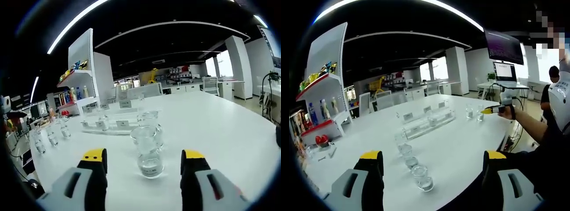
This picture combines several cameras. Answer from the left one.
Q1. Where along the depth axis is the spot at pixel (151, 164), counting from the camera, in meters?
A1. 0.122

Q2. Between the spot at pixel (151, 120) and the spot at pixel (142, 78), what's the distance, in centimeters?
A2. 577.8

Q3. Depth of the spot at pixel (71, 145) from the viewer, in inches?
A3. 10.1

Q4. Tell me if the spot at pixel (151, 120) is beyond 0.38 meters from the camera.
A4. no

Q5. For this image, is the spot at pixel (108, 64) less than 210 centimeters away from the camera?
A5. no

